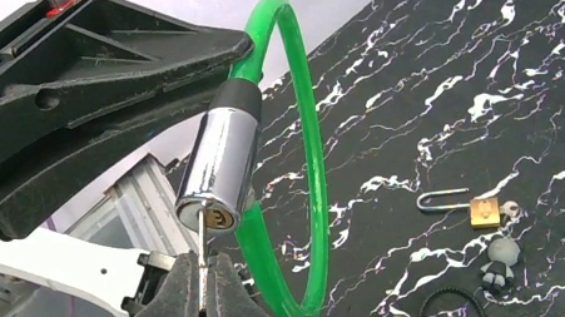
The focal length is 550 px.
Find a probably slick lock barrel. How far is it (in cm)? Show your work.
Pixel: (216, 183)
Edge pixels: (194, 148), (253, 164)
Span in the image = √((253 − 194)² + (164 − 148)²) = 61 px
Actual span ≈ 2.0 cm
Distance from the camera = focal length × actual span / span in the image = 550 × 2.0 / 61 = 18.0 cm
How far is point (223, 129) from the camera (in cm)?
17.8
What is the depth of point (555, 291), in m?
0.48
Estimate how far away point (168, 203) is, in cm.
78.5
